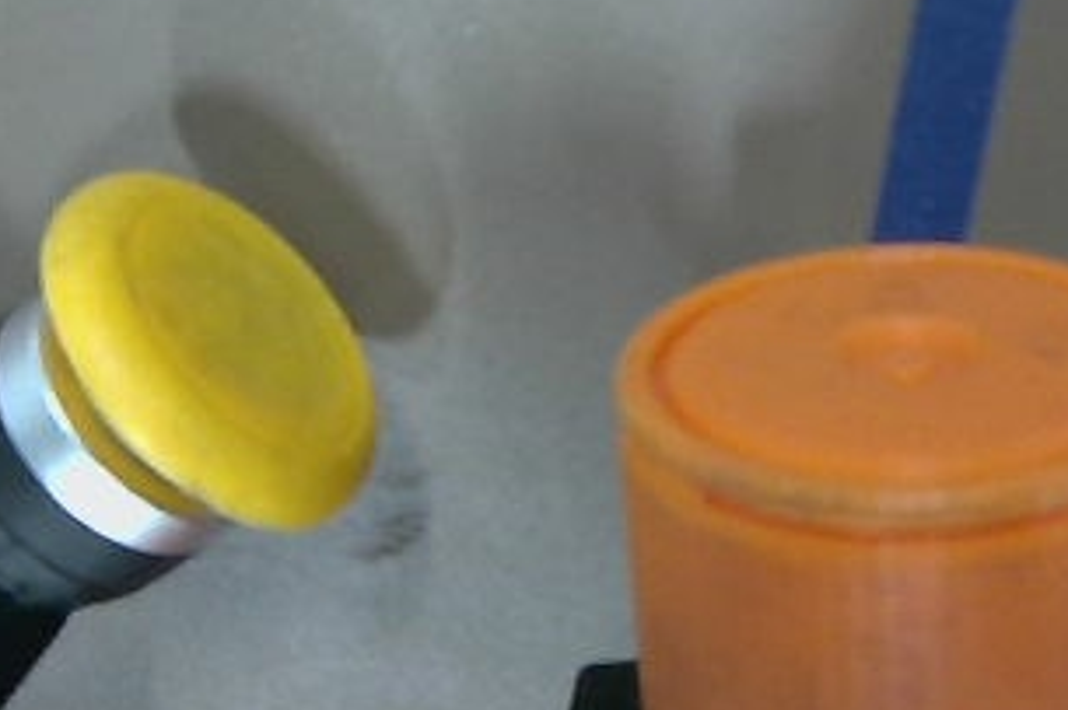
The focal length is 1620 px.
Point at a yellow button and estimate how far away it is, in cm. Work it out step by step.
Pixel: (211, 351)
Edge pixels: (43, 255), (373, 440)
Size in the image = sqrt((373 - 43)**2 + (440 - 255)**2) = 378 px
Physical size ~ 3.5 cm
Distance = focal length * physical size / size in the image = 1620 * 3.5 / 378 = 15.0 cm
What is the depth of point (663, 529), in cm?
12.4
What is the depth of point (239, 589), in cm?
18.6
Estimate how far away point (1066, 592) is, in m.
0.115
